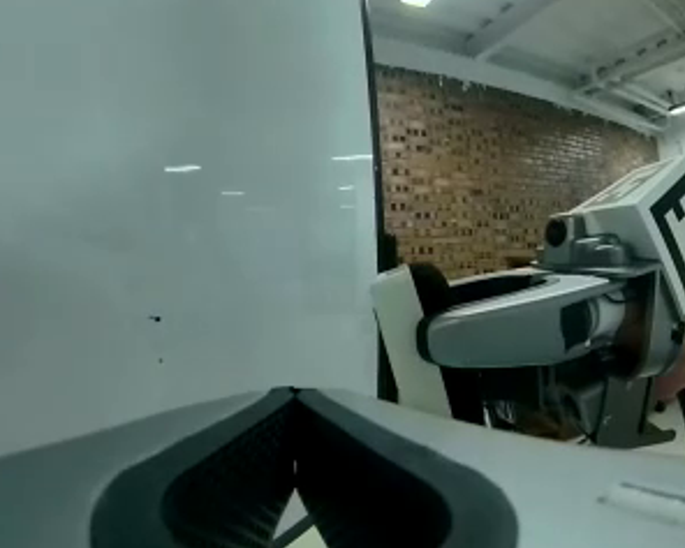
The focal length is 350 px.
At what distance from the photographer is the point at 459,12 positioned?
7.038 feet

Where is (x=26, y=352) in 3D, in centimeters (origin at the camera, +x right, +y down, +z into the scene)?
(-17.3, 5.1, 15.0)

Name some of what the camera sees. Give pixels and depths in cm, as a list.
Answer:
- brick wall (482, 181): 263.6 cm

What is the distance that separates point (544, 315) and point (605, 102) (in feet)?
14.99

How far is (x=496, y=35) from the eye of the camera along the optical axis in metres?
2.27

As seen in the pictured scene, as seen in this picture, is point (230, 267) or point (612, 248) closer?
point (612, 248)

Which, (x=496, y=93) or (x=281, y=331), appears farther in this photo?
(x=496, y=93)

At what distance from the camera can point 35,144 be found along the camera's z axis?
0.15 metres

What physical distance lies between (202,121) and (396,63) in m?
2.56

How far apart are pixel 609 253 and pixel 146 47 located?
328 mm

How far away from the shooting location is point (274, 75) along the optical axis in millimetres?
309

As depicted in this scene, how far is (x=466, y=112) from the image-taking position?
2540 millimetres

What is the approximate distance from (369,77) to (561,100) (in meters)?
3.52

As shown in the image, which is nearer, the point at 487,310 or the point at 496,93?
the point at 487,310

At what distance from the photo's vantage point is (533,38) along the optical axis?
2360 millimetres

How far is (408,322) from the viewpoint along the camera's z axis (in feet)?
0.56

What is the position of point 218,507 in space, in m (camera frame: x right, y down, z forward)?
(-0.027, 0.055, 0.071)

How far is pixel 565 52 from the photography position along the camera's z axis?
252.3 cm
